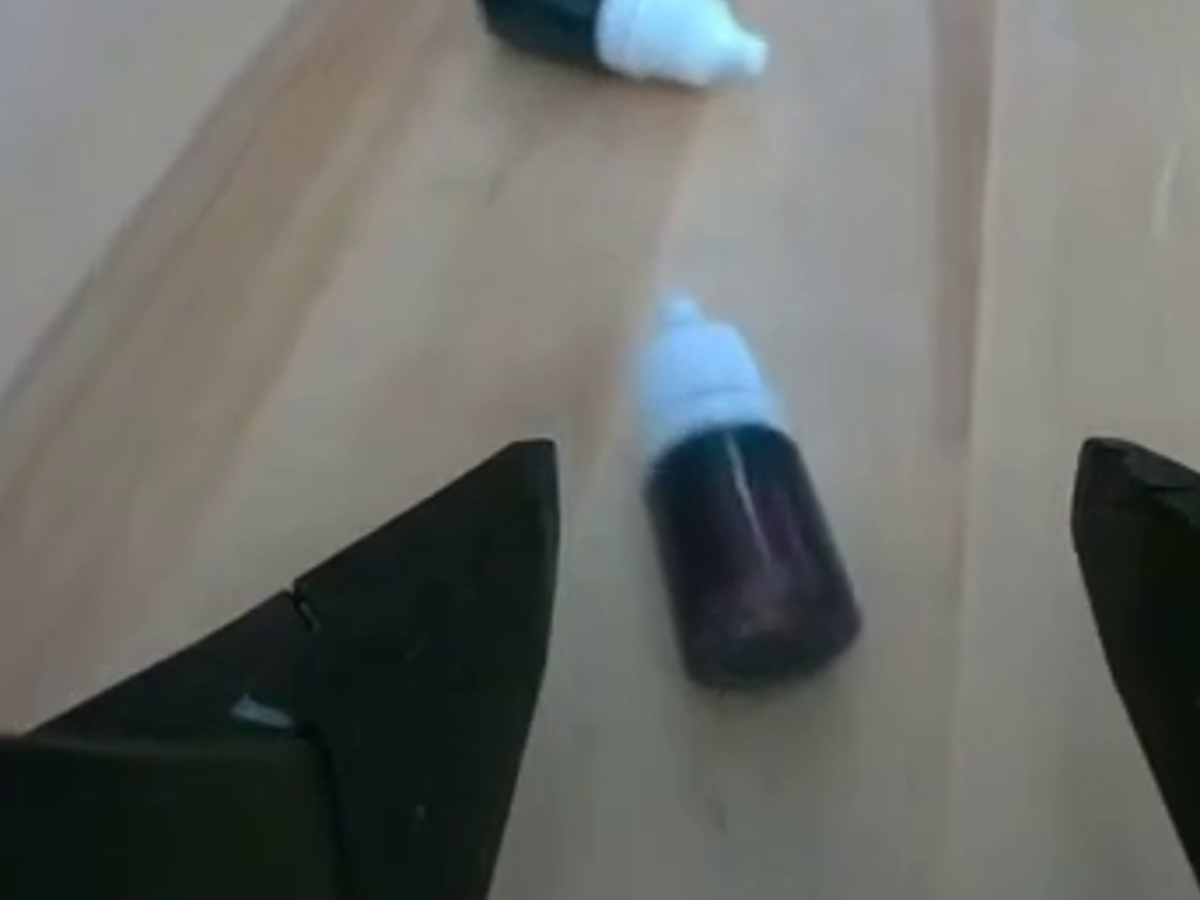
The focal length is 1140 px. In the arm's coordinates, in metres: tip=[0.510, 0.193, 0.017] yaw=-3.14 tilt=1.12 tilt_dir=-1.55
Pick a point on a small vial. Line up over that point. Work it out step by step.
Small vial: pixel (746, 544)
Going straight down, the gripper lands at: (841, 555)
Gap right in the image ≈ -0.010 m
Gap up in the image ≈ 0.000 m
Image right, in the arm's axes = (cos(yaw), sin(yaw)) = (cos(-3.14), sin(-3.14)) = (-1.000, -0.002)
Image up, in the arm's axes = (-sin(yaw), cos(yaw)) = (0.002, -1.000)
Move = gap right × image right + gap up × image up = -0.010 × (-1.000, -0.002) + 0.000 × (0.002, -1.000) = (0.010, 0.000) m
New position = tip + move = (0.510, 0.193) + (0.010, 0.000) = (0.520, 0.193) m
Distance to move = √(0.010² + 0.000²) = 0.010 m
Lined up to begin with (within 0.02 m)? 0.010 < 0.02, so yes
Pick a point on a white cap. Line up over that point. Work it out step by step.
White cap: pixel (708, 390)
Going straight down, the gripper lands at: (841, 555)
Gap right in the image ≈ -0.014 m
Gap up in the image ≈ 0.021 m
Image right, in the arm's axes = (cos(yaw), sin(yaw)) = (cos(-3.14), sin(-3.14)) = (-1.000, -0.002)
Image up, in the arm's axes = (-sin(yaw), cos(yaw)) = (0.002, -1.000)
Move = gap right × image right + gap up × image up = -0.014 × (-1.000, -0.002) + 0.021 × (0.002, -1.000) = (0.014, -0.021) m
New position = tip + move = (0.510, 0.193) + (0.014, -0.021) = (0.524, 0.172) m
Distance to move = √(0.014² + (-0.021)²) = 0.025 m
Lined up to begin with (within 0.02 m)? 0.025 ≥ 0.02, so no
